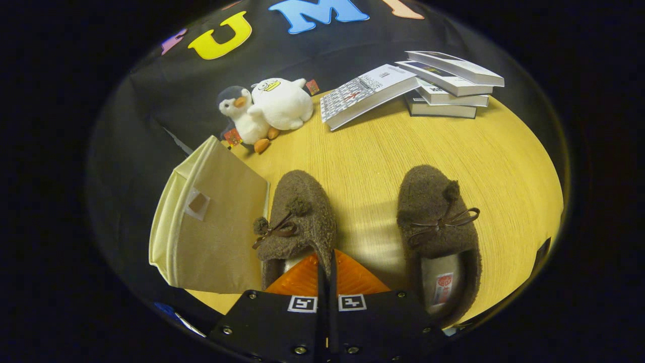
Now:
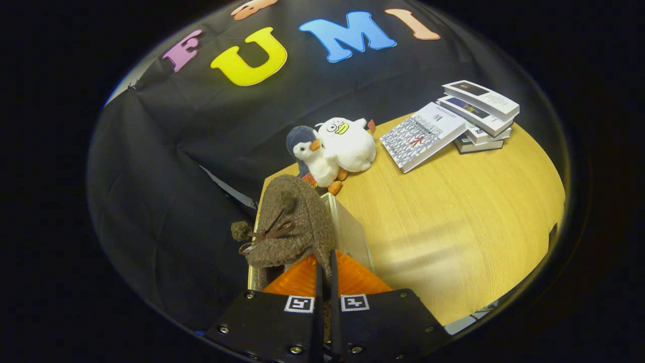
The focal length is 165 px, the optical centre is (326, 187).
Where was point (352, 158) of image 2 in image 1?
[277, 114]
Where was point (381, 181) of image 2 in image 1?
[305, 139]
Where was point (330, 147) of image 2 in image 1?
[258, 104]
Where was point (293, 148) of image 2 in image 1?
[219, 105]
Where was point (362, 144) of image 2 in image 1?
[289, 101]
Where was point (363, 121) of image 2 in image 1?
[301, 80]
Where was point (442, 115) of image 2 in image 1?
[390, 72]
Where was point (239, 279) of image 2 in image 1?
hidden
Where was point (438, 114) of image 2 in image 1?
[386, 71]
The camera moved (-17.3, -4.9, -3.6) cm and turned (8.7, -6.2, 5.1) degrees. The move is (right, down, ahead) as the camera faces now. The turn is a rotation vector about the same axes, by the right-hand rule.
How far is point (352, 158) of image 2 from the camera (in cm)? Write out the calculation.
Match in image 1: (277, 114)
Lens distortion: too large to triangulate
Depth ≈ 45.7 cm
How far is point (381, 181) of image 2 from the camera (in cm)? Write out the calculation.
Match in image 1: (305, 139)
Lens distortion: too large to triangulate
Depth ≈ 44.7 cm
